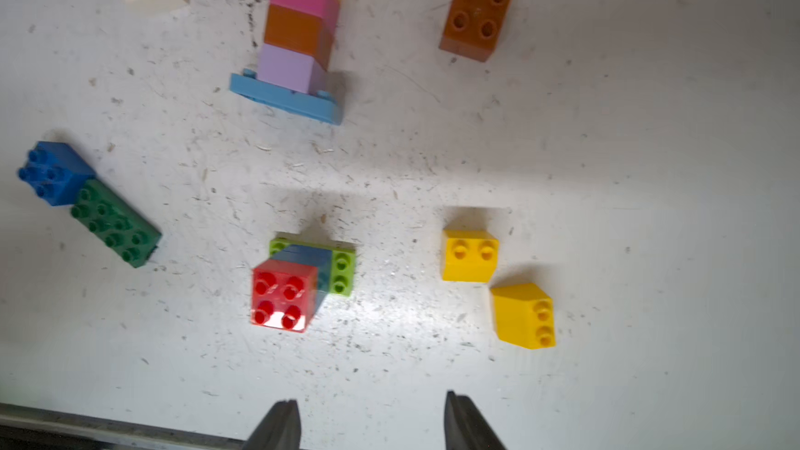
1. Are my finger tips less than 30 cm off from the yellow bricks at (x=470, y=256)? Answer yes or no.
Yes
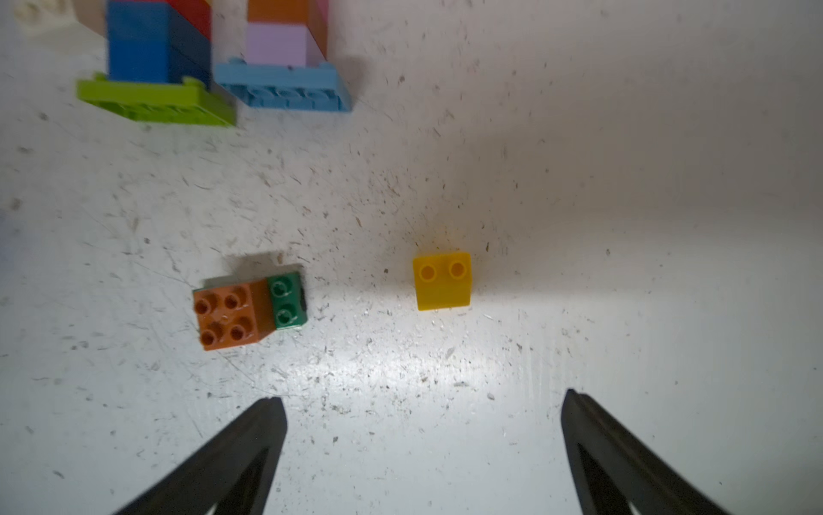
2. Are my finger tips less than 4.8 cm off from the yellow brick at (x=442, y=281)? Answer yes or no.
No
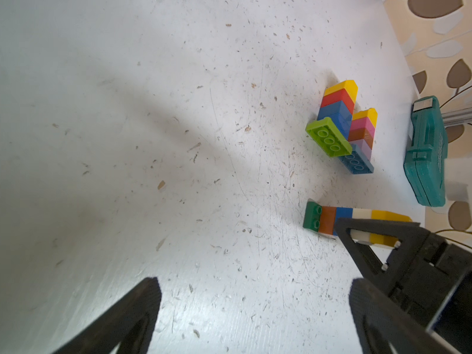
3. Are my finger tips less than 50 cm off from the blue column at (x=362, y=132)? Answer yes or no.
Yes
